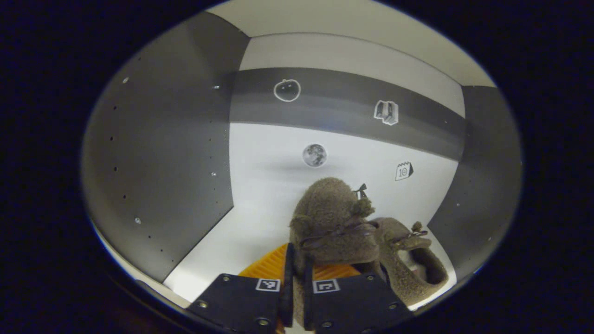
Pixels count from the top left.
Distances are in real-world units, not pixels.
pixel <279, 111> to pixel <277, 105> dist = 1.1 centimeters
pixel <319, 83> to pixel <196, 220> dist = 32.3 centimeters
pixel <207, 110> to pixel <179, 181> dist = 12.4 centimeters
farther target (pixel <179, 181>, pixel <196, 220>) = pixel <196, 220>
